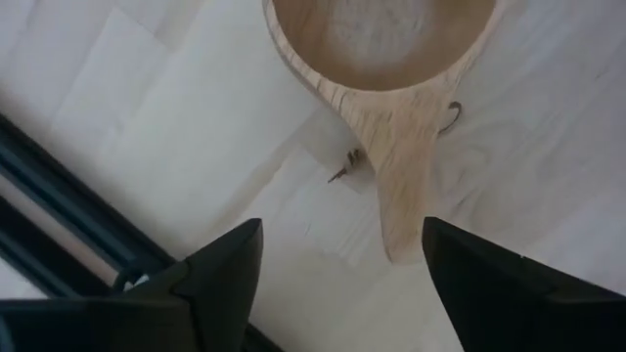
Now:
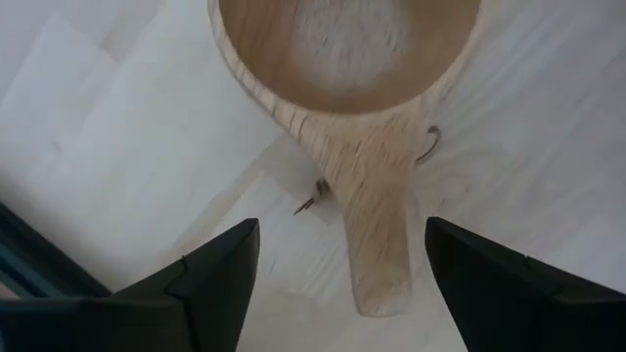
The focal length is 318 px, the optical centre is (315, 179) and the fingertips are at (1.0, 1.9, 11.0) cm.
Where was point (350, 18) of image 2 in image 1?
[380, 4]
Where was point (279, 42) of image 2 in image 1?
[316, 27]
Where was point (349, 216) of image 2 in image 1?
[381, 177]
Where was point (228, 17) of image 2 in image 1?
[281, 7]
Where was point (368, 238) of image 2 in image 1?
[396, 197]
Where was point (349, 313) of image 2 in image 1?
[379, 268]
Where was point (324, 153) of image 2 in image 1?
[360, 123]
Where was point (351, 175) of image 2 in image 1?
[383, 141]
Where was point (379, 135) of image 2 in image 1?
[407, 108]
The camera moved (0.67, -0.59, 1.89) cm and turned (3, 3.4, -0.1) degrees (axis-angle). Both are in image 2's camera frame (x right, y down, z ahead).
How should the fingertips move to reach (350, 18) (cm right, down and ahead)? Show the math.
Same point in image 1: (380, 4)
Lens distortion: small
Without the rotation = (380, 4) rotated by (-3, -3.4, 0.1) degrees = (359, 27)
Shift in x = 359 - 350 = 9 px, too small to triangulate
Depth by eye: about 14.5 cm
Right of the camera = (x - centre x) * depth / focal length = (350 - 315) * 14.5 / 318 = 1.6 cm
Down from the camera = (y - centre y) * depth / focal length = (18 - 179) * 14.5 / 318 = -7.3 cm
From the fingertips = (right, down, depth) - fingertips = (1.6, -7.3, 14.5) - (1.0, 1.9, 11.0) = (0.6, -9.2, 3.5) cm
Between the fingers? no
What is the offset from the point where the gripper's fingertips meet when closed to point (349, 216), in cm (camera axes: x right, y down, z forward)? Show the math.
Same point in image 1: (381, 177)
Lens distortion: small
Without the rotation = (381, 177) rotated by (-3, -3.4, 0.1) degrees = (362, 194)
Shift in y = 194 - 216 = -22 px
Pixels from centre = 194 - 179 = 15 px
Depth = (focal length * move down - pixels from centre * move ahead) / shift = (318 * (-0.59) - 15 * 1.89) / (-22) = (-187.62 - 28.35) / (-22) = -215.97 / (-22) = 9.8 cm
Right of the camera = (x - centre x) * depth / focal length = (349 - 315) * 9.8 / 318 = 1.0 cm
Down from the camera = (y - centre y) * depth / focal length = (216 - 179) * 9.8 / 318 = 1.1 cm
From the fingertips = (right, down, depth) - fingertips = (1.0, 1.1, 9.8) - (1.0, 1.9, 11.0) = (0.0, -0.8, -1.2) cm
Between the fingers? maybe
